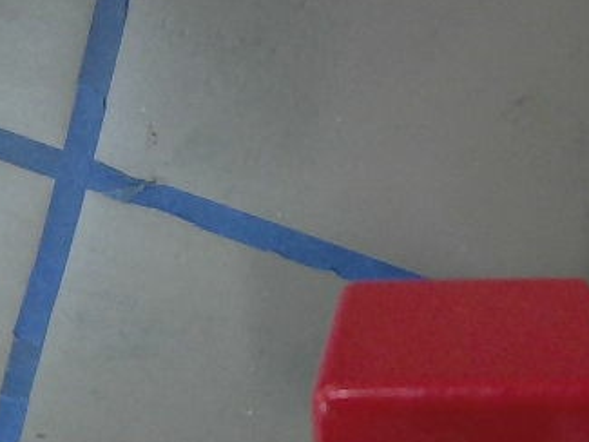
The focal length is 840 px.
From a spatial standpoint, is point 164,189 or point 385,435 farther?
point 164,189

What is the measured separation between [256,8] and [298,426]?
13.5 cm

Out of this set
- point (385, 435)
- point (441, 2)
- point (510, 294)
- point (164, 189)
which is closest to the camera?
point (385, 435)

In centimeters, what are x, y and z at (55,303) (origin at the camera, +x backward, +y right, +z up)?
(-28.8, -7.7, -2.7)

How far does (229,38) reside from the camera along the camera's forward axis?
0.26 meters

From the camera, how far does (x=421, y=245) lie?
10.18 inches

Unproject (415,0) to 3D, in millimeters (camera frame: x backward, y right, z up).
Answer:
(-241, 35, 64)

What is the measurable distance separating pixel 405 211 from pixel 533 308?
0.11 metres

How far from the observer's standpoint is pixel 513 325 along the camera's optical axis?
14.1 cm

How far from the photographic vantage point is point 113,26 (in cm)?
26.1

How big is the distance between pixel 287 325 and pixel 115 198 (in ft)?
0.22

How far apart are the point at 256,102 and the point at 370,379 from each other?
148 millimetres

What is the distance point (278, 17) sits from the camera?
25.0 cm

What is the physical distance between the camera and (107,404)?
0.29m

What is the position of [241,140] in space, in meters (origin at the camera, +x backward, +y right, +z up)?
(-0.262, -0.016, 0.025)

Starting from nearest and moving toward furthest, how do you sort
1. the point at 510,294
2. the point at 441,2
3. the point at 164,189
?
the point at 510,294 → the point at 441,2 → the point at 164,189

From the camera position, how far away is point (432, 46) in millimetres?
243

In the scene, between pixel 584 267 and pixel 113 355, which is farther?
pixel 113 355

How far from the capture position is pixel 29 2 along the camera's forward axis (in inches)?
10.40

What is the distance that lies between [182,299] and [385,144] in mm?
83

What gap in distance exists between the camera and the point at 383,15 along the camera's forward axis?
0.24m

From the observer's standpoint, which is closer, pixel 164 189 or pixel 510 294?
pixel 510 294
